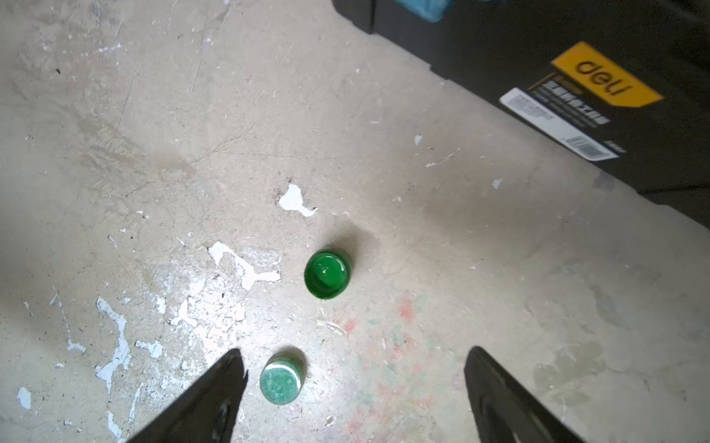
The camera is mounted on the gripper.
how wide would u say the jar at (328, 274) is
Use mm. 32
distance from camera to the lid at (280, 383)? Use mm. 192
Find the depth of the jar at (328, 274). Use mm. 175
